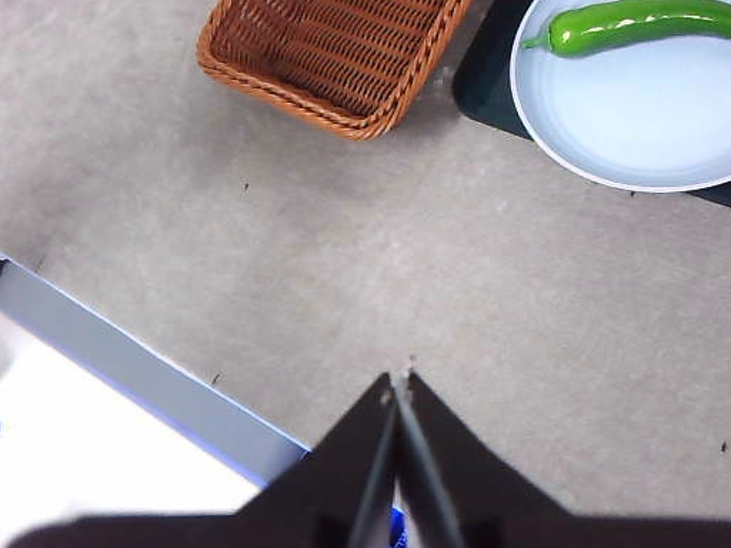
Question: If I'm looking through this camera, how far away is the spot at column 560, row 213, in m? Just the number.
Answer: 0.433

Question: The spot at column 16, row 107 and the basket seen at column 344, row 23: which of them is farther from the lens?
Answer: spot at column 16, row 107

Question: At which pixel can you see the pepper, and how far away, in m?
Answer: column 666, row 27, 0.416 m

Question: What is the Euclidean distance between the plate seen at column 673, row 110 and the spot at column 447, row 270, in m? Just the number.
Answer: 0.183

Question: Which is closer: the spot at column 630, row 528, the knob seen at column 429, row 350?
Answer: Can't see any knob

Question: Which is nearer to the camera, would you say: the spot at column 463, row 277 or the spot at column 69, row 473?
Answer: spot at column 463, row 277

